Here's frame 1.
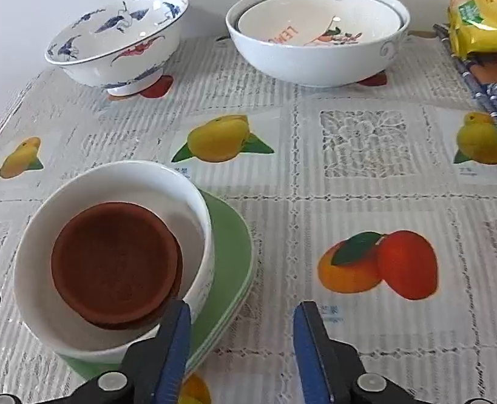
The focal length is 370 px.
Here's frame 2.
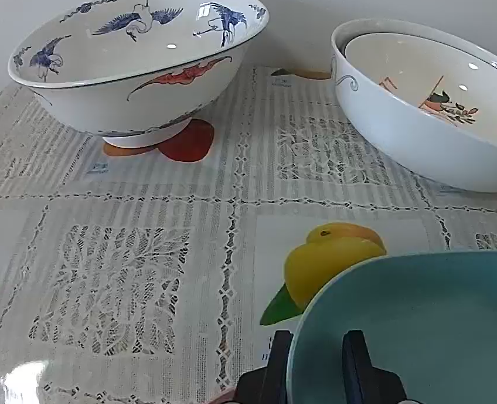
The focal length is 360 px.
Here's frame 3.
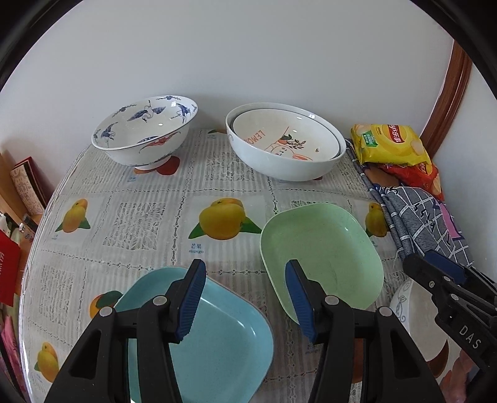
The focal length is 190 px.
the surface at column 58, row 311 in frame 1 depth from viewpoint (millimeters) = 185
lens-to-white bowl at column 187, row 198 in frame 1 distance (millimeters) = 207
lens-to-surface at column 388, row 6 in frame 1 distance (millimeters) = 367
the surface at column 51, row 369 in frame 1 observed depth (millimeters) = 222
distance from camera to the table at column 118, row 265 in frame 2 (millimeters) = 184
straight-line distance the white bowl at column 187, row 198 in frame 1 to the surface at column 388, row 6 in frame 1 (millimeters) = 337
